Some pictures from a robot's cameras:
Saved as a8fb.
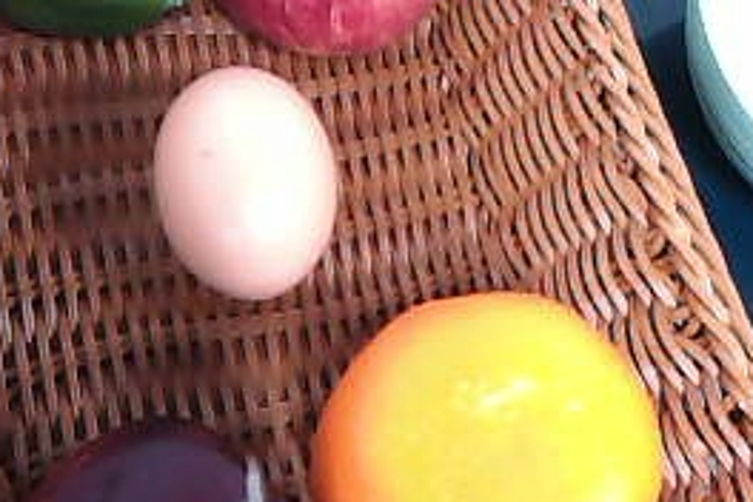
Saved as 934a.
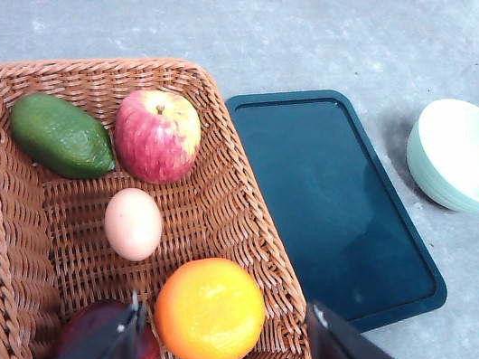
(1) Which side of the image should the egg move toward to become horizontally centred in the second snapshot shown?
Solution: right
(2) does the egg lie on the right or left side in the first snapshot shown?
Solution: left
